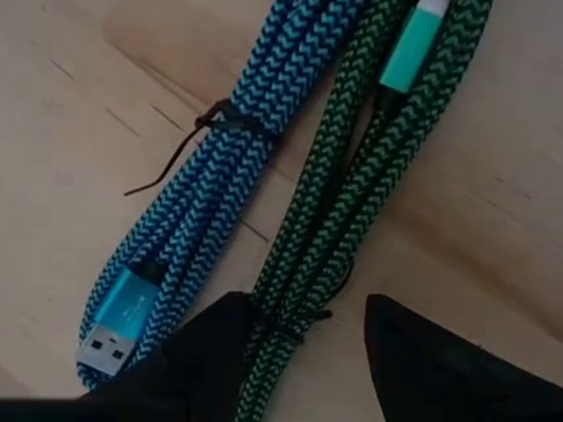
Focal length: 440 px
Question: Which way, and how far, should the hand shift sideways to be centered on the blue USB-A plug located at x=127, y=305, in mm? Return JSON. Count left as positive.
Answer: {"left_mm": 51}

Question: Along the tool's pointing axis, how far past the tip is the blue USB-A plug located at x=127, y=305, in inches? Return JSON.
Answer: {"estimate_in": 0.4}

